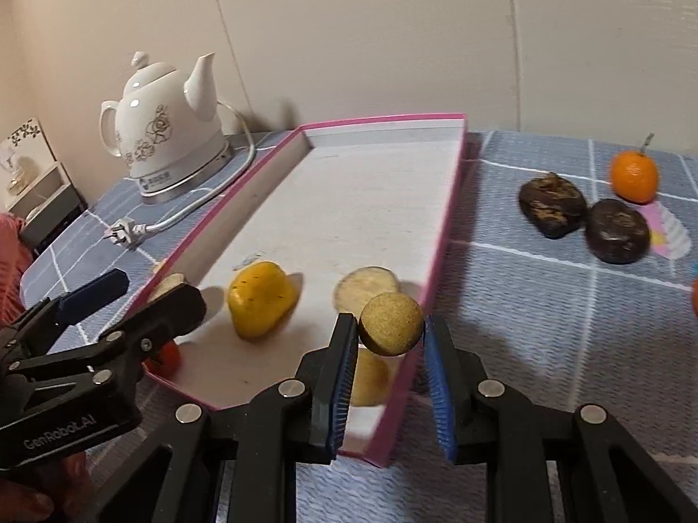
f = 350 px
Operator: With the camera turned upside down around its lens axis, which side of the small round tan fruit at (392, 319) would the white kettle at (163, 125) be on, left or right?
Robot: right
Operator: Scanning the photo from its right edge to its left, does the centre come after or before the white kettle at (163, 125)?
Robot: before
Operator: Ranking the objects by how close they appear to the image's bottom edge, closest first, does the white kettle at (163, 125) rank above the small round tan fruit at (392, 319)?
Robot: no
Operator: Panning which way, right or left, would bring the blue checked cloth at (571, 329) through the centre of the view before it exits?
Robot: right
Operator: If a function returns true when its first argument is farther from the camera, does `check(the white kettle at (163, 125), the small round tan fruit at (392, 319))` return true?
Robot: yes
Operator: Which vertical rule-of-thirds line is the blue checked cloth at (571, 329) farther from: left or right?
Robot: left
